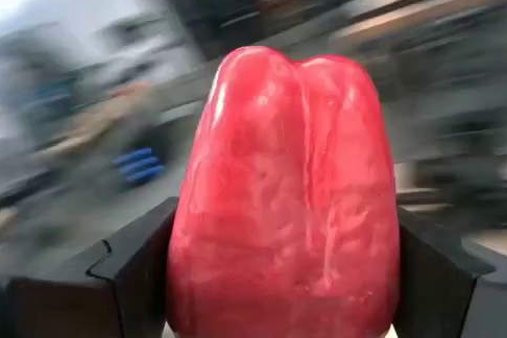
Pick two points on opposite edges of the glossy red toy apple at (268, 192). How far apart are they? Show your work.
True span ~ 5.0 cm
Edges: (180, 192), (394, 192)
Apparent span = 394 - 180 = 214 px
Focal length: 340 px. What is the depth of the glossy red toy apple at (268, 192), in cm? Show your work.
Depth = focal length * true span / apparent span = 340 * 5.0 / 214 = 7.9 cm
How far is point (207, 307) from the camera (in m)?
0.074
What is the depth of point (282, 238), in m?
0.073
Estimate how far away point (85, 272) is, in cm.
6.1
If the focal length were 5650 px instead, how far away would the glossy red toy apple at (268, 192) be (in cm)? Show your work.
Depth = focal length * true span / apparent span = 5650 * 5.0 / 214 = 132.0 cm
